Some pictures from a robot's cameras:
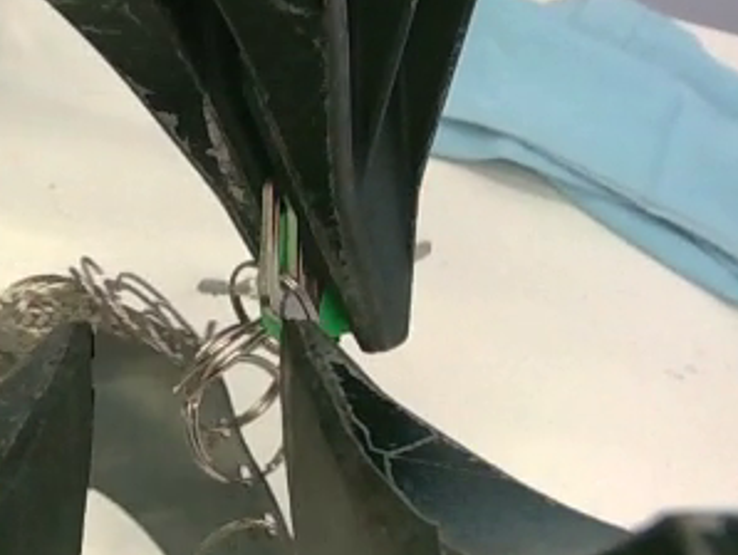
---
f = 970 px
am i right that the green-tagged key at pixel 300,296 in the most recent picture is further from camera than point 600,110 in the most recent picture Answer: No.
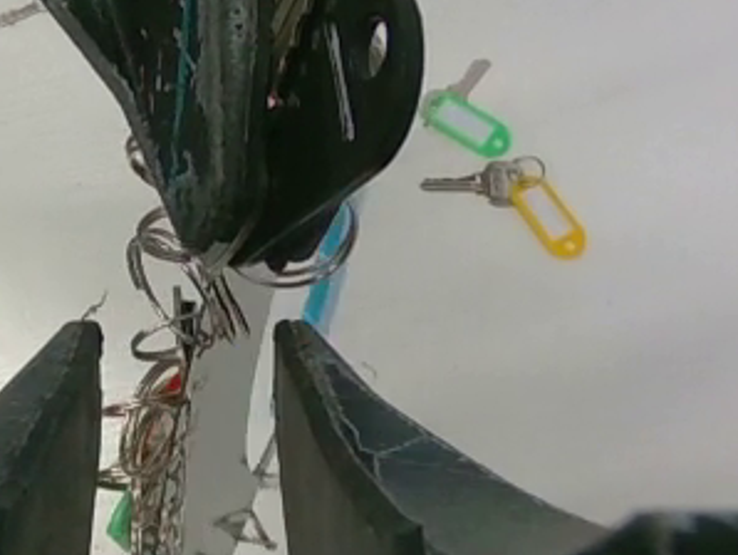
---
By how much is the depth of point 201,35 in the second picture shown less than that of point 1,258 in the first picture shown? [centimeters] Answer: 36.4 cm.
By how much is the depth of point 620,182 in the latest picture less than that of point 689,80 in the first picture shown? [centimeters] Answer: 16.8 cm.
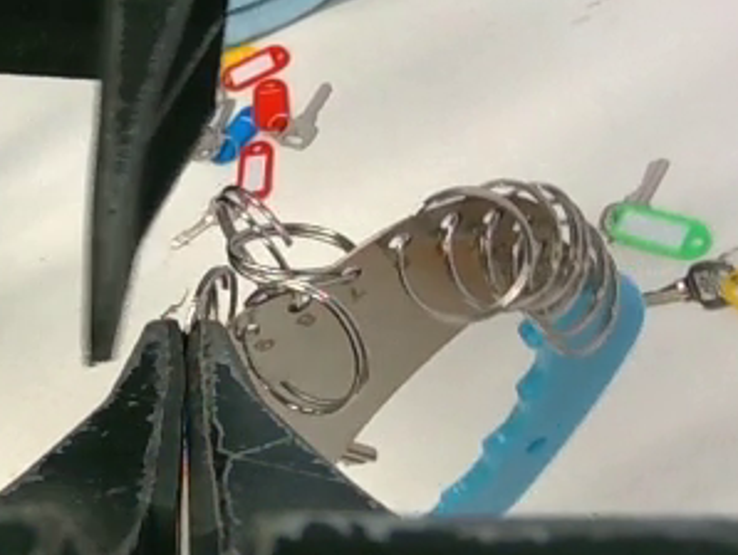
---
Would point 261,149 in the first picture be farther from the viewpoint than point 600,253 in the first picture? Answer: No.
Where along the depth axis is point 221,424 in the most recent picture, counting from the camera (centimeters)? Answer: Approximately 10.0 cm.
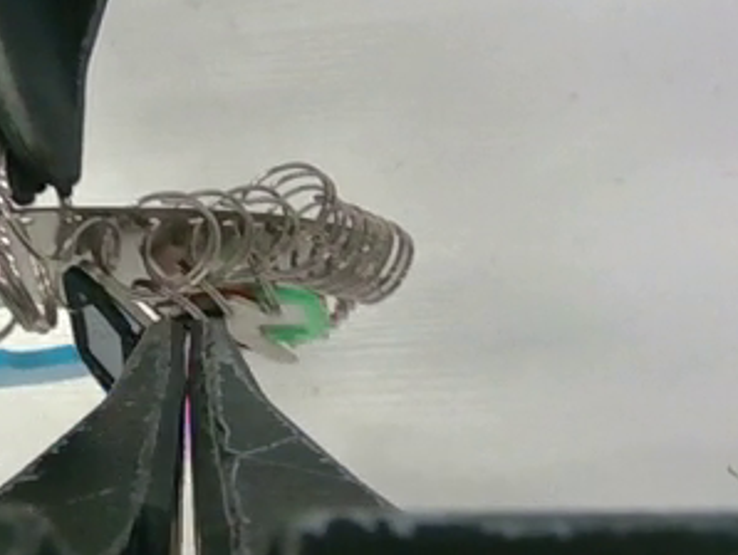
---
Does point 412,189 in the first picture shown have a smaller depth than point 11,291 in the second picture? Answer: Yes.
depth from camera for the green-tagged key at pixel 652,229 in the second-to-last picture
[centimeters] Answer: Approximately 50.6 cm.
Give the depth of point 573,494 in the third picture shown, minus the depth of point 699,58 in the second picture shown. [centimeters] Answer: -11.6 cm.
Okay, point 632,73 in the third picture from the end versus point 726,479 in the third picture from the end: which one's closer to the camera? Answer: Point 726,479 in the third picture from the end.
